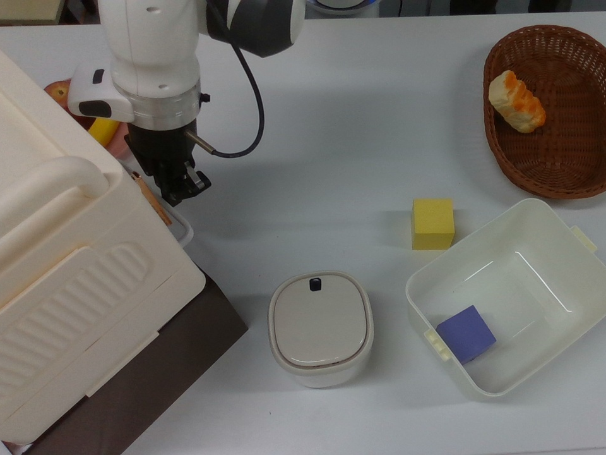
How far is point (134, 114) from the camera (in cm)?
58.1
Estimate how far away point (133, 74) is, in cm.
54.1
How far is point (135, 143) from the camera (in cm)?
63.4
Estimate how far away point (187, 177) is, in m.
0.683
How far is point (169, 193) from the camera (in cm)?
74.0
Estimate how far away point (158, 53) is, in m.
0.519
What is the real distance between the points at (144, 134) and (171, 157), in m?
0.041
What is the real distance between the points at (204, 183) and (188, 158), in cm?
3.8
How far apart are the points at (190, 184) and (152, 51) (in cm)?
20.5
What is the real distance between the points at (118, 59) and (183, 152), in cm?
14.0
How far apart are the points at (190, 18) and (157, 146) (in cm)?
16.6
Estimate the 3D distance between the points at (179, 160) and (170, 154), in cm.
1.8
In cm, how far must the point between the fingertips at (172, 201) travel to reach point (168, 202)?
1.8
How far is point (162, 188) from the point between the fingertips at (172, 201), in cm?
3.7
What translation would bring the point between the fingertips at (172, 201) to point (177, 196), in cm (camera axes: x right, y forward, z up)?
2.7, -5.3, 0.3
